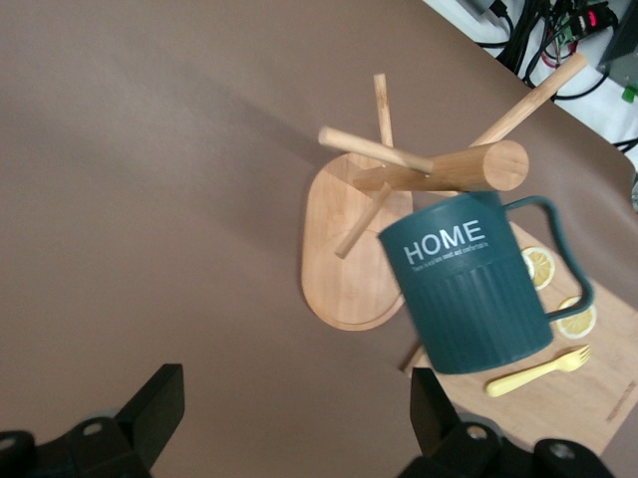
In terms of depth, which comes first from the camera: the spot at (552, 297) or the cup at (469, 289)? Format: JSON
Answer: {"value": "cup at (469, 289)"}
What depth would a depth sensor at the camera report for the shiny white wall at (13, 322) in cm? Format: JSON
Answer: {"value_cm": null}
